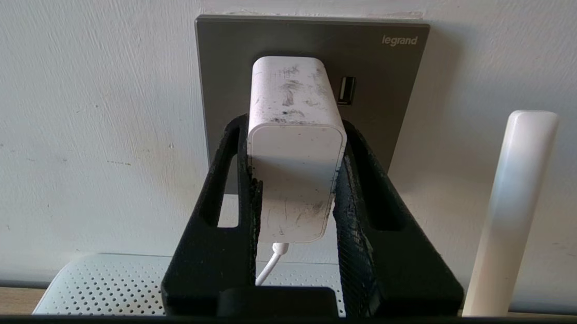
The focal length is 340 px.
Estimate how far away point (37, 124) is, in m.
0.17
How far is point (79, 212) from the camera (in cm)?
20.6
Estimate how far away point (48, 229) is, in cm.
21.7
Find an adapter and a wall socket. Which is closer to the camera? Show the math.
Adapter: at (295, 137), depth ≈ 9.8 cm
Wall socket: at (225, 54), depth ≈ 13.0 cm
Comparison: 9.8 < 13.0
Closer to the camera: adapter
